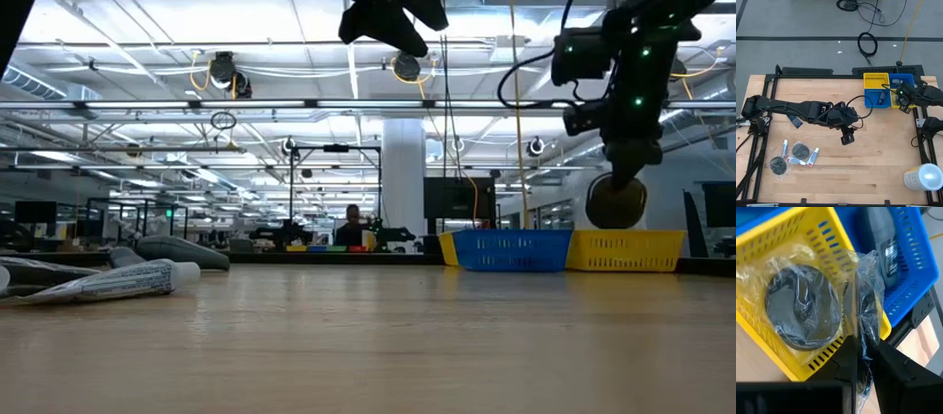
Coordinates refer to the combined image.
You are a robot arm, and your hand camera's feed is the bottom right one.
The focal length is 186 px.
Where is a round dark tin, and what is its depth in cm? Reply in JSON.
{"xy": [800, 310], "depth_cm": 19.4}
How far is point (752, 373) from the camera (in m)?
0.19
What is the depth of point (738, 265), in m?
0.17
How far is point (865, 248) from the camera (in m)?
0.22
